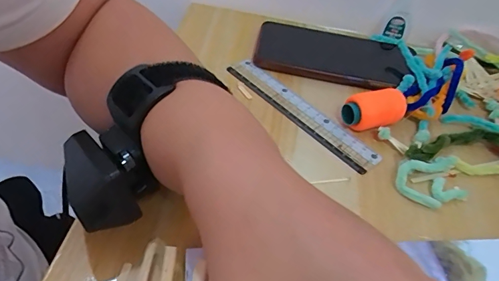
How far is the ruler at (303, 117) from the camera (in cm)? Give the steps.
Opposite edges: (237, 63), (372, 166)
Real size parallel to the image plane ≈ 14.8 cm
Apparent size = √((372 - 237)² + (166 - 63)²) = 170 px
Focal length ≈ 390 px
Distance from the camera = focal length · real size / apparent size = 390 · 14.8 / 170 = 34.0 cm
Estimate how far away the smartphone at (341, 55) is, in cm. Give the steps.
Opposite edges: (256, 44), (410, 71)
Real size parallel to the image plane ≈ 16.1 cm
Apparent size = √((410 - 256)² + (71 - 44)²) = 156 px
Distance from the camera = focal length · real size / apparent size = 390 · 16.1 / 156 = 40.3 cm
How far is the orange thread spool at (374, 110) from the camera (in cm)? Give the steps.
Opposite edges: (341, 115), (406, 100)
Real size parallel to the image plane ≈ 5.6 cm
Apparent size = √((406 - 341)² + (115 - 100)²) = 67 px
Distance from the camera = focal length · real size / apparent size = 390 · 5.6 / 67 = 32.6 cm
